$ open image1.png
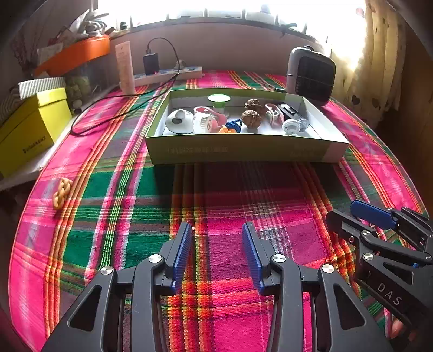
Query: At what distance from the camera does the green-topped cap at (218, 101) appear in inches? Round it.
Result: 8 inches
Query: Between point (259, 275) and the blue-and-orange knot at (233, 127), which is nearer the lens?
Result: point (259, 275)
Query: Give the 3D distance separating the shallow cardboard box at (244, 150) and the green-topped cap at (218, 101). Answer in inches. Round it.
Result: 4 inches
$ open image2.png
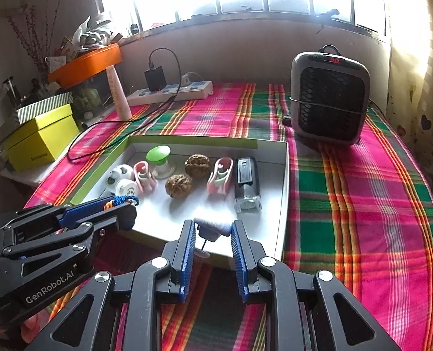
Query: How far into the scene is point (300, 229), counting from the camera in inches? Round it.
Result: 7 inches
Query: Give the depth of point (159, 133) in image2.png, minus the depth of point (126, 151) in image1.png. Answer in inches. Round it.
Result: 6 inches
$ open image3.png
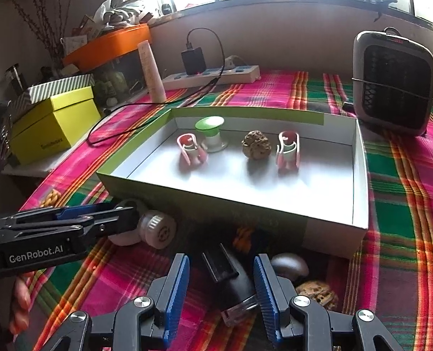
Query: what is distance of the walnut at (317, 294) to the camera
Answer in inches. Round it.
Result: 4 inches
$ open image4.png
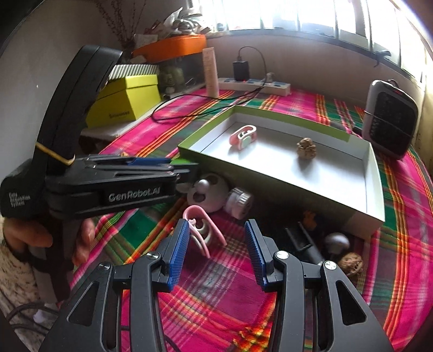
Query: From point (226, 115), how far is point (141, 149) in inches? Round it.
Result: 6 inches
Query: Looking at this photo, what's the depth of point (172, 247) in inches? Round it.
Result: 3 inches
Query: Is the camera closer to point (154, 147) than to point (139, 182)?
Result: no
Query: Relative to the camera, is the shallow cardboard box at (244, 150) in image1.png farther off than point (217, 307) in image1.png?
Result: yes
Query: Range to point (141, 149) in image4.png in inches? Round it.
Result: 11 inches
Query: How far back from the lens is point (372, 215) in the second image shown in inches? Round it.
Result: 6 inches
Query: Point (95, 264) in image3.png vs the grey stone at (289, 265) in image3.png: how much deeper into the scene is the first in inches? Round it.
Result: 2 inches
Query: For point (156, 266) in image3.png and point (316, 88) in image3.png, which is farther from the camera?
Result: point (316, 88) in image3.png
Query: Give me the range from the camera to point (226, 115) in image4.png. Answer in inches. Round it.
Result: 10 inches
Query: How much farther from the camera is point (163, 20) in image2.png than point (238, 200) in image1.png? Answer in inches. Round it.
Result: 13 inches
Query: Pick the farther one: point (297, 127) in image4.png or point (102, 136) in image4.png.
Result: point (102, 136) in image4.png
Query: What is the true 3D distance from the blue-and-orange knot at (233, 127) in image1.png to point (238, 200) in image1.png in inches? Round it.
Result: 4 inches
